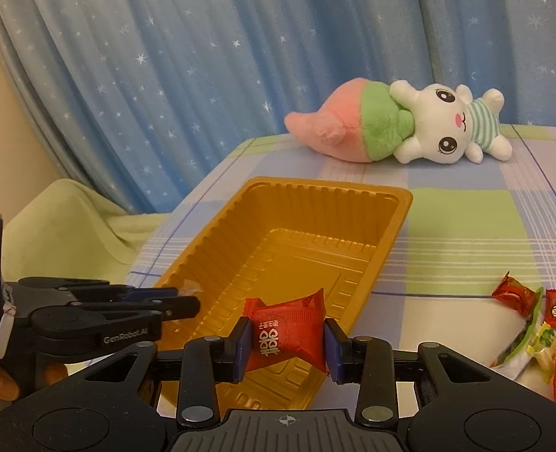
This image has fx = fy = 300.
the red snack packet located at (x=283, y=333) distance to camera: 126 millimetres
proximity winner pixel (x=109, y=148) vs pixel (x=202, y=118): pixel (x=202, y=118)
camera-to-pixel (x=348, y=277) distance: 309 millimetres
pixel (x=106, y=86) depth estimate: 865 millimetres
true distance pixel (x=210, y=4) to pixel (x=348, y=277): 667 millimetres
pixel (x=215, y=240) camera distance: 352 millimetres
distance between pixel (x=133, y=363) and the red snack packet located at (x=283, y=333): 67 millimetres
